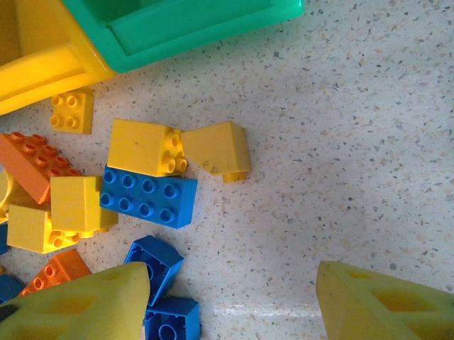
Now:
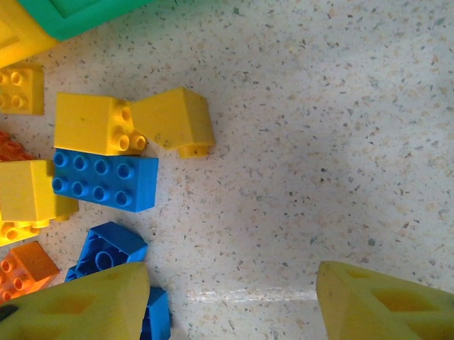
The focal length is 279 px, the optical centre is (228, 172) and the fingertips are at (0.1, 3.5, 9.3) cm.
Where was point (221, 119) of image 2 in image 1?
[258, 147]
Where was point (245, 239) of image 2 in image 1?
[275, 257]
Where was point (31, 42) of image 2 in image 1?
[95, 73]
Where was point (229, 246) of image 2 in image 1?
[260, 264]
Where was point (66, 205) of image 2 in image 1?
[107, 218]
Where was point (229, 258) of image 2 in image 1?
[259, 274]
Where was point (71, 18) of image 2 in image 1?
[133, 56]
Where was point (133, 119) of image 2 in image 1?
[184, 146]
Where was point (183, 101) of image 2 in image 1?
[230, 134]
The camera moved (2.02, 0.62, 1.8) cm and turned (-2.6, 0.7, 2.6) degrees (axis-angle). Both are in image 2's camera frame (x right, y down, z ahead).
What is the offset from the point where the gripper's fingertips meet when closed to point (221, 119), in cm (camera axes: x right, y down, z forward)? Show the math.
In image 1: (258, 147)
Lens distortion: small
Without the rotation = (258, 147) rotated by (2.6, -0.7, -2.6) degrees = (253, 133)
Parallax in x = 253 - 221 = 32 px
Pixels from centre = 253 - 228 = 25 px
Depth = (focal length × move right - pixels from centre × move ahead) / parallax = (279 × 2.02 - 25 × 1.8) / 32 = (563.58 - 45) / 32 = 518.58 / 32 = 16.2 cm
Right of the camera = (x - centre x) × depth / focal length = (221 - 228) × 16.2 / 279 = -0.4 cm
Down from the camera = (y - centre y) × depth / focal length = (119 - 172) × 16.2 / 279 = -3.1 cm
Offset = (right, down, depth) - fingertips = (-0.4, -3.1, 16.2) - (0.1, 3.5, 9.3) = (-0.5, -6.6, 6.9) cm
Would closing now pinch that exact spot? no
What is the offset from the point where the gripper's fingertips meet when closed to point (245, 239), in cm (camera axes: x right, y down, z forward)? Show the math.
In image 1: (275, 257)
Lens distortion: small
Without the rotation = (275, 257) rotated by (2.6, -0.7, -2.6) degrees = (274, 241)
Parallax in x = 274 - 245 = 29 px
Pixels from centre = 274 - 228 = 46 px
Depth = (focal length × move right - pixels from centre × move ahead) / parallax = (279 × 2.02 - 46 × 1.8) / 29 = (563.58 - 82.8) / 29 = 480.78 / 29 = 16.6 cm
Right of the camera = (x - centre x) × depth / focal length = (245 - 228) × 16.6 / 279 = 1.0 cm
Down from the camera = (y - centre y) × depth / focal length = (239 - 172) × 16.6 / 279 = 4.0 cm
Offset = (right, down, depth) - fingertips = (1.0, 4.0, 16.6) - (0.1, 3.5, 9.3) = (0.9, 0.5, 7.3) cm
Would closing now pinch that exact spot? no
